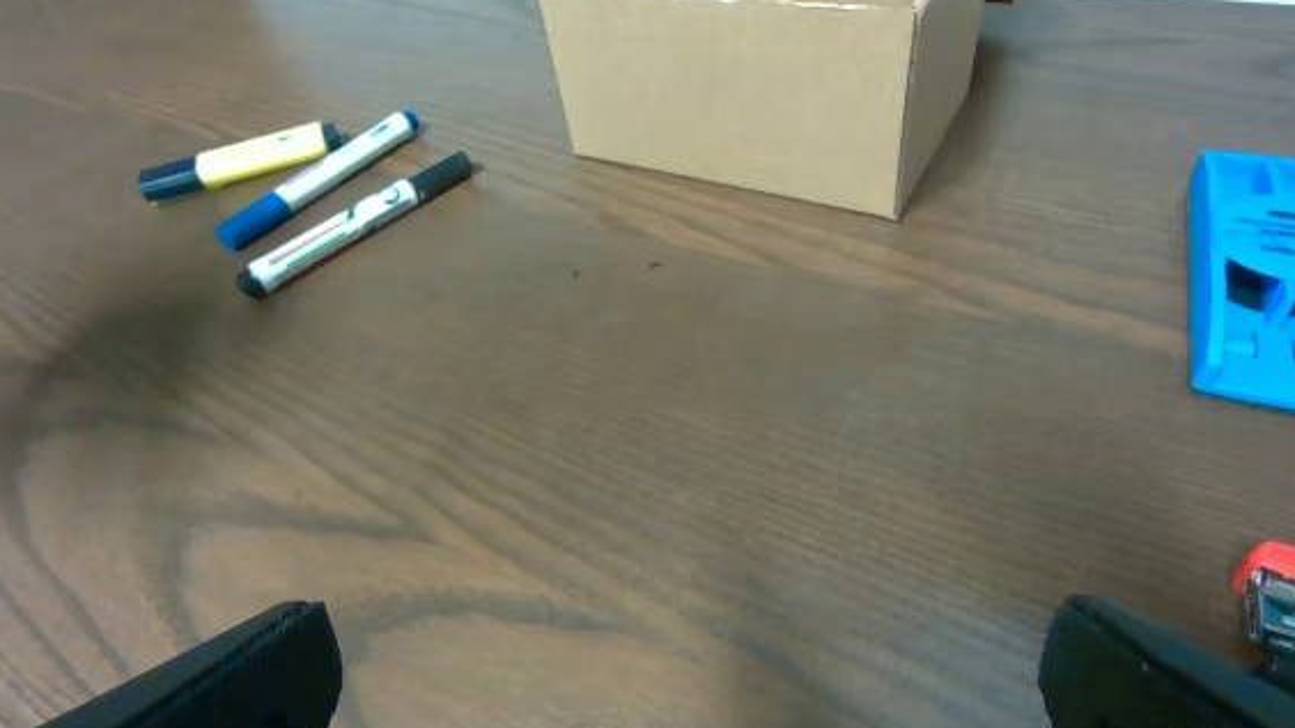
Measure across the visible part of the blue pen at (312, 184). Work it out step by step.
Real size ≈ 13.5 cm
Opposite edges: (221, 243), (415, 118)
Size in the image = √((415 − 221)² + (243 − 118)²) = 231 px
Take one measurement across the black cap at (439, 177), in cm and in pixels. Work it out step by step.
Real size ≈ 3.5 cm
Opposite edges: (415, 191), (470, 161)
Size in the image = √((470 − 415)² + (191 − 161)²) = 63 px
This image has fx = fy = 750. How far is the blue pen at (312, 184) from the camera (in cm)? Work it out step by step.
Distance from the camera = focal length × real size / size in the image = 750 × 13.5 / 231 = 43.8 cm
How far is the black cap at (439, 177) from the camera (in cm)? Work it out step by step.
Distance from the camera = focal length × real size / size in the image = 750 × 3.5 / 63 = 41.7 cm
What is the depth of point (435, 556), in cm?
26.0
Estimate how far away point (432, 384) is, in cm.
31.8
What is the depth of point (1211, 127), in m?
0.384
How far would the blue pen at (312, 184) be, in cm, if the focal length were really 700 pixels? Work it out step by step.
Distance from the camera = focal length × real size / size in the image = 700 × 13.5 / 231 = 40.9 cm
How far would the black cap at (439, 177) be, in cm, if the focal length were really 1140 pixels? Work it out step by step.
Distance from the camera = focal length × real size / size in the image = 1140 × 3.5 / 63 = 63.3 cm
